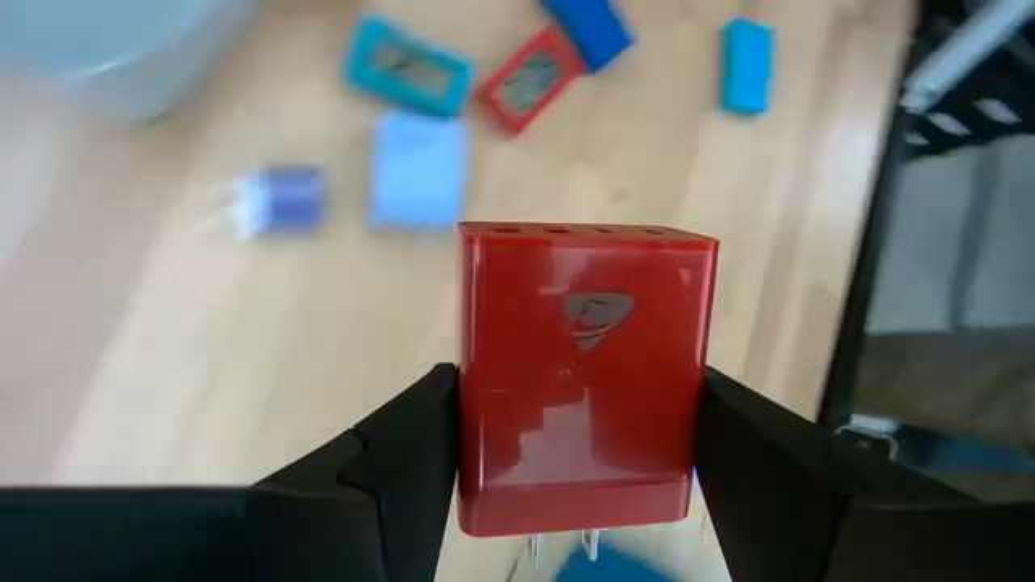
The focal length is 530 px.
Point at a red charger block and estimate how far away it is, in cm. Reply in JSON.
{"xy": [584, 375], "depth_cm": 9.2}
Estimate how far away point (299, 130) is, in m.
0.275
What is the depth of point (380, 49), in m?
0.278
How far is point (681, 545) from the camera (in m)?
0.373
